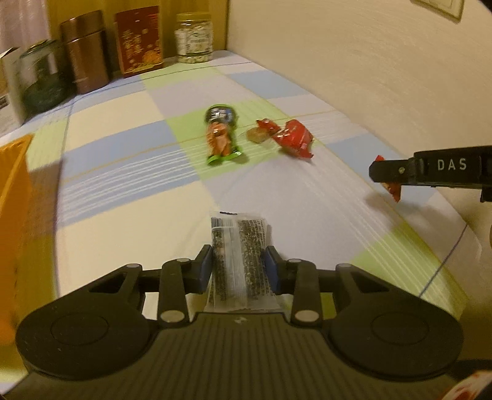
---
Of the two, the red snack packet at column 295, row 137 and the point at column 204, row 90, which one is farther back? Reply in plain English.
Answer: Probably the point at column 204, row 90.
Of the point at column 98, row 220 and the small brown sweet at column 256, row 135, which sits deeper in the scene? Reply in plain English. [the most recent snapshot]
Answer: It's the small brown sweet at column 256, row 135.
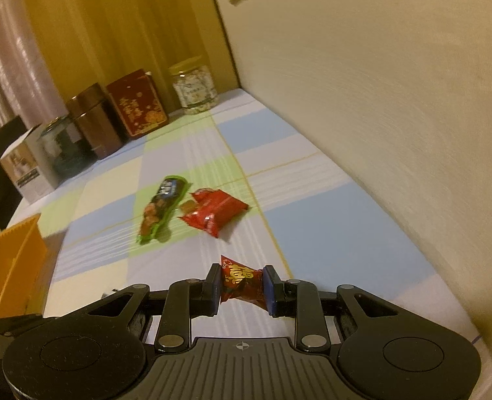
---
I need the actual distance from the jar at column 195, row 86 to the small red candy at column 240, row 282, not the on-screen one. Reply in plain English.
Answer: ~53.7cm
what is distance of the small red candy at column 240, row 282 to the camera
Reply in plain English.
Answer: The camera is 12.6cm from the small red candy at column 240, row 282.
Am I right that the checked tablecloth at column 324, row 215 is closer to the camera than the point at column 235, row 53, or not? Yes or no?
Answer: Yes.
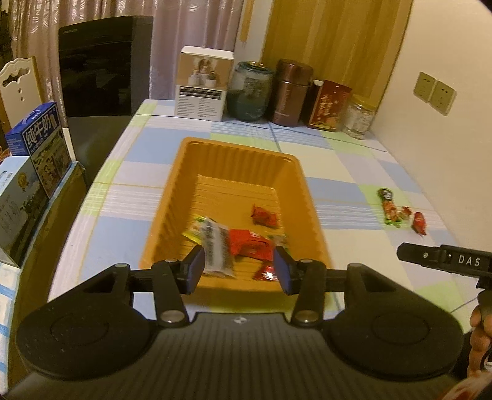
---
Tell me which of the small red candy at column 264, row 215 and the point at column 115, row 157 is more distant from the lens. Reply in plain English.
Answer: The point at column 115, row 157 is more distant.
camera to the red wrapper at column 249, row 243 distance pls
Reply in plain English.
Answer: Maybe 29.9cm.
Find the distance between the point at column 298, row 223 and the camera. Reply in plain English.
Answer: Its depth is about 33.2cm.
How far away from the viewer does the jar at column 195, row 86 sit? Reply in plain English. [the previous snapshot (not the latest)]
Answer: Close to 54.0cm.
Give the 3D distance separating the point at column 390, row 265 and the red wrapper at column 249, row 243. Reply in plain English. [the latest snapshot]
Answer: About 26.8cm apart.
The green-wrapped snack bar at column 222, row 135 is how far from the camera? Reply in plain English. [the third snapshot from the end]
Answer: The green-wrapped snack bar at column 222, row 135 sits about 25.8cm away.
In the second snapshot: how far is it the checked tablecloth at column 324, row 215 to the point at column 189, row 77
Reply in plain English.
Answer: ~47.1cm
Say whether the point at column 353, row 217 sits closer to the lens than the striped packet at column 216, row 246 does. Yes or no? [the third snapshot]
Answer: No.
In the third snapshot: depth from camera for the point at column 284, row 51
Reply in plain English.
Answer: 59.2cm, roughly.
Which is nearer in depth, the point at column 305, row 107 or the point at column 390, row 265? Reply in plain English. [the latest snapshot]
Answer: That would be the point at column 390, row 265.
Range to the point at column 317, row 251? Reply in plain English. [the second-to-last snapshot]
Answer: Roughly 22.0cm from the viewpoint.
